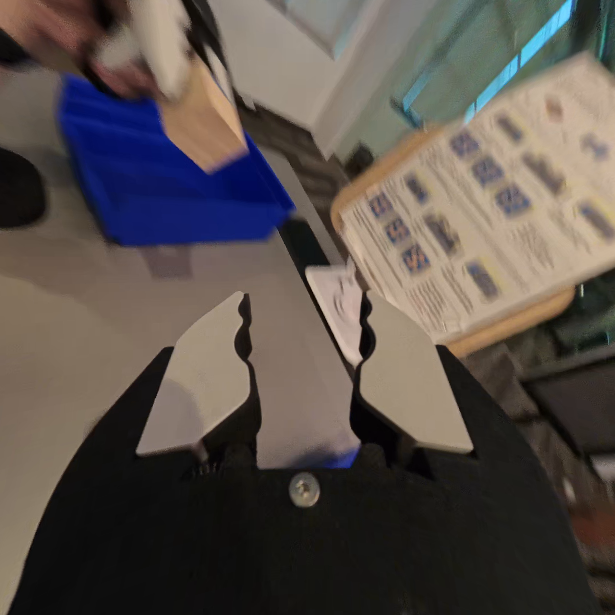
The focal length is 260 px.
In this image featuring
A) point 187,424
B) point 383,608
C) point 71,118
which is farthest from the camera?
point 71,118

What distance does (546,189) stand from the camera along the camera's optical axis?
0.358 metres

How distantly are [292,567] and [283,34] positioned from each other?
11.222 ft

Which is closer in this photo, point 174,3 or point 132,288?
point 174,3

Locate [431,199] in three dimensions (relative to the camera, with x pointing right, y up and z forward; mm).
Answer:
(197, 172, 415)

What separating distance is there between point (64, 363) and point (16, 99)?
43.4 centimetres

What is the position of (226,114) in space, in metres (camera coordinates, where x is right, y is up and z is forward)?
(-0.055, 0.132, 0.178)

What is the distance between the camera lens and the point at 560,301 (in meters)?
0.334

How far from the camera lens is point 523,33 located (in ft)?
11.384

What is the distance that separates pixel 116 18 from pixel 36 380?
12.27 inches

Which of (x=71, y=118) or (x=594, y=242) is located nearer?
(x=594, y=242)

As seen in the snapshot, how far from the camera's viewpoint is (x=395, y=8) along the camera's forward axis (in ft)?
7.972

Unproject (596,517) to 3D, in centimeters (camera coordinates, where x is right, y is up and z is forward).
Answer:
(214.2, -155.9, 193.6)

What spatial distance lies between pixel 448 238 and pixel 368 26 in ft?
11.385

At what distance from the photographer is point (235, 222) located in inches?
17.38

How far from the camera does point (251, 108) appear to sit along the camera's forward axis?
102.81 inches

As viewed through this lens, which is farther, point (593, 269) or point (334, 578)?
point (593, 269)

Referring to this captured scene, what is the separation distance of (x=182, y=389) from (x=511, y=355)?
4.284 meters

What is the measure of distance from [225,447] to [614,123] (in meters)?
0.608

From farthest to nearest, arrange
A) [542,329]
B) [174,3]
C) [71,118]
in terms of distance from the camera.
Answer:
[542,329], [71,118], [174,3]

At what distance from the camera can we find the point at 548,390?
67.7cm

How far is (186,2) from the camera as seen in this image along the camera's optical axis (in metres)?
0.195

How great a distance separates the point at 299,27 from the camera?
7.789ft
